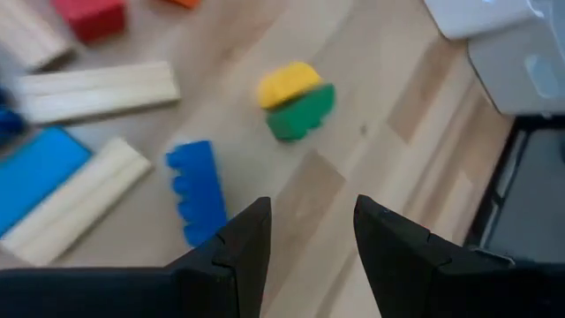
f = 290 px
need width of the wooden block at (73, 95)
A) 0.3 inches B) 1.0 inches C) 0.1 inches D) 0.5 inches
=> B) 1.0 inches
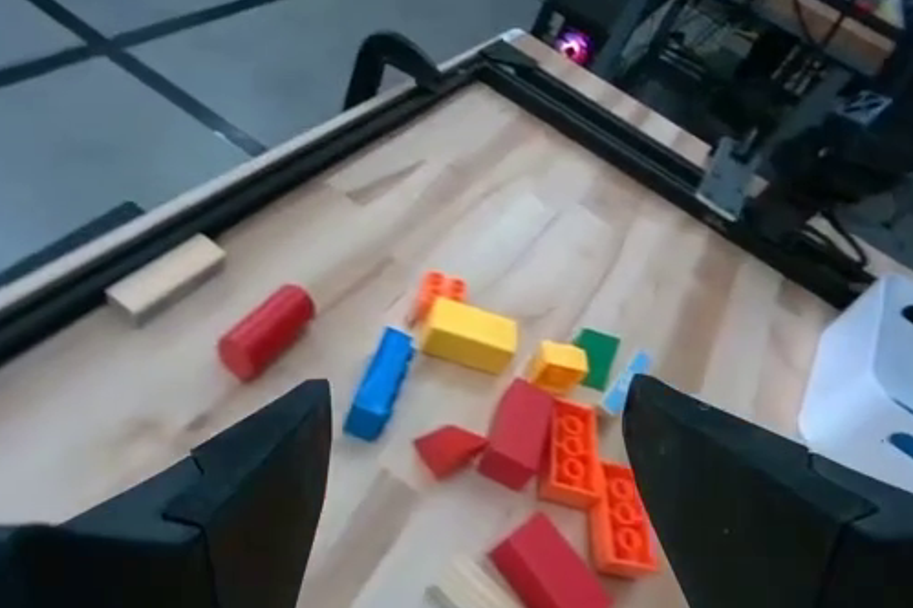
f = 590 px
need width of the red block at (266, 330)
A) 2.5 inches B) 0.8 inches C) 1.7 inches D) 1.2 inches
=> D) 1.2 inches
